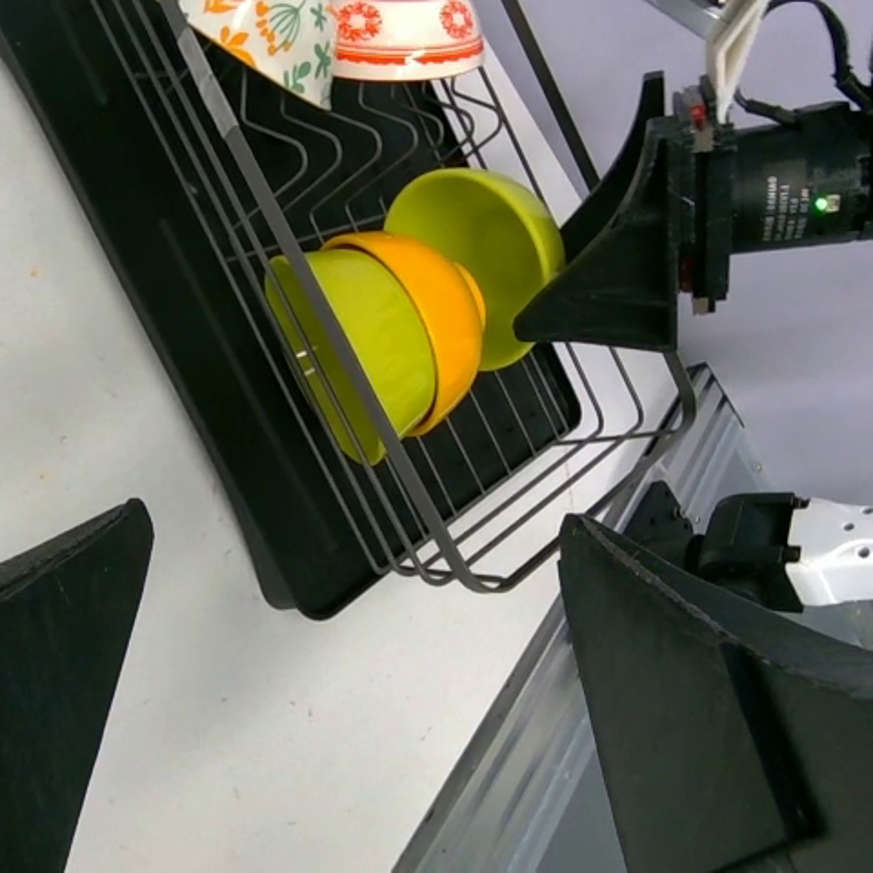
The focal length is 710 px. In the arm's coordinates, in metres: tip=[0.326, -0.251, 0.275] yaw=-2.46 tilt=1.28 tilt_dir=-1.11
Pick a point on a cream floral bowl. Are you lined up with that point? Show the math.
Cream floral bowl: pixel (284, 37)
Where the gripper would land if lowered straight down: (58, 608)
Gap right in the image ≈ 0.028 m
Gap up in the image ≈ 0.253 m
Image right, in the arm's axes = (cos(yaw), sin(yaw)) = (cos(-2.46), sin(-2.46)) = (-0.777, -0.630)
Image up, in the arm's axes = (-sin(yaw), cos(yaw)) = (0.630, -0.777)
Move = gap right × image right + gap up × image up = 0.028 × (-0.777, -0.630) + 0.253 × (0.630, -0.777) = (0.138, -0.214) m
Goal = tip + move = (0.326, -0.251) + (0.138, -0.214) = (0.464, -0.465) m
Distance to move = √(0.138² + (-0.214)²) = 0.255 m
Lined up (within 0.02 m)? 0.255 ≥ 0.02, so no
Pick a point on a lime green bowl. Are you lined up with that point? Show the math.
Lime green bowl: pixel (482, 219)
Where the gripper would land if lowered straight down: (58, 608)
Gap right in the image ≈ 0.140 m
Gap up in the image ≈ 0.193 m
Image right, in the arm's axes = (cos(yaw), sin(yaw)) = (cos(-2.46), sin(-2.46)) = (-0.777, -0.630)
Image up, in the arm's axes = (-sin(yaw), cos(yaw)) = (0.630, -0.777)
Move = gap right × image right + gap up × image up = 0.140 × (-0.777, -0.630) + 0.193 × (0.630, -0.777) = (0.013, -0.238) m
Goal = tip + move = (0.326, -0.251) + (0.013, -0.238) = (0.339, -0.489) m
Distance to move = √(0.013² + (-0.238)²) = 0.238 m
Lined up (within 0.02 m)? 0.238 ≥ 0.02, so no
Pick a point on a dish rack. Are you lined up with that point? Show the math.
Dish rack: pixel (102, 62)
Where the gripper would land if lowered straight down: (58, 608)
Gap right in the image ≈ -0.030 m, ignoring height (the point only appears right of the landing spot because of the viewpoint)
Gap up in the image ≈ 0.290 m
Image right, in the arm's axes = (cos(yaw), sin(yaw)) = (cos(-2.46), sin(-2.46)) = (-0.777, -0.630)
Image up, in the arm's axes = (-sin(yaw), cos(yaw)) = (0.630, -0.777)
Move = gap right × image right + gap up × image up = -0.030 × (-0.777, -0.630) + 0.290 × (0.630, -0.777) = (0.206, -0.206) m
Goal = tip + move = (0.326, -0.251) + (0.206, -0.206) = (0.532, -0.457) m
Distance to move = √(0.206² + (-0.206)²) = 0.291 m
Lined up (within 0.02 m)? 0.291 ≥ 0.02, so no
